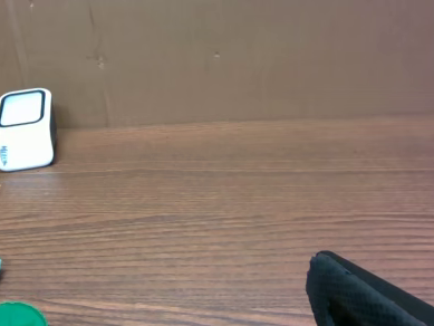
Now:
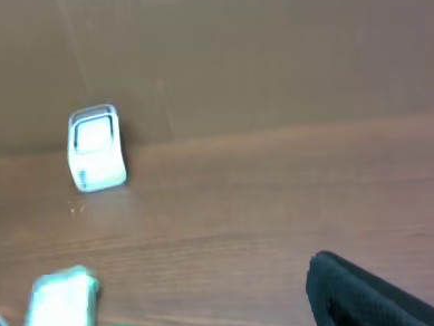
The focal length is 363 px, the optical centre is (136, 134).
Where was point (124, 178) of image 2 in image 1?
[51, 158]
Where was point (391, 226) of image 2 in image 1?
[323, 212]
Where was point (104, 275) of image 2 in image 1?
[10, 255]
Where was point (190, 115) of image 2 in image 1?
[130, 101]
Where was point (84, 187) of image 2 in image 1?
[4, 164]
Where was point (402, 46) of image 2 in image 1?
[340, 46]
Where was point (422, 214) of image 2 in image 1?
[352, 203]
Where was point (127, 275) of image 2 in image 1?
[37, 256]
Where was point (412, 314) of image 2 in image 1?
on the gripper
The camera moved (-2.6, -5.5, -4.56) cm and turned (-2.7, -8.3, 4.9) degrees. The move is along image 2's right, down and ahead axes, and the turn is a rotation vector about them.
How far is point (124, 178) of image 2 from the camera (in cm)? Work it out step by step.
In image 1: (51, 158)
Lens distortion: small
With the camera's turn undone = (51, 158) rotated by (2.7, 8.3, -4.9) degrees = (107, 145)
Disparity in y = 145 - 178 = -33 px
Pixels from centre = 145 - 134 = 11 px
Depth = (focal length * move down - pixels from centre * move ahead) / disparity = (363 * (-5.5) - 11 * (-4.56)) / (-33) = (-1996.5 - (-50.16)) / (-33) = -1946.34 / (-33) = 59.0 cm
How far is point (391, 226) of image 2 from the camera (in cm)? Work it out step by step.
In image 1: (323, 212)
Lens distortion: small
With the camera's turn undone = (323, 212) rotated by (2.7, 8.3, -4.9) degrees = (399, 181)
Disparity in y = 181 - 226 = -45 px
Pixels from centre = 181 - 134 = 47 px
Depth = (focal length * move down - pixels from centre * move ahead) / disparity = (363 * (-5.5) - 47 * (-4.56)) / (-45) = (-1996.5 - (-214.32)) / (-45) = -1782.18 / (-45) = 39.6 cm
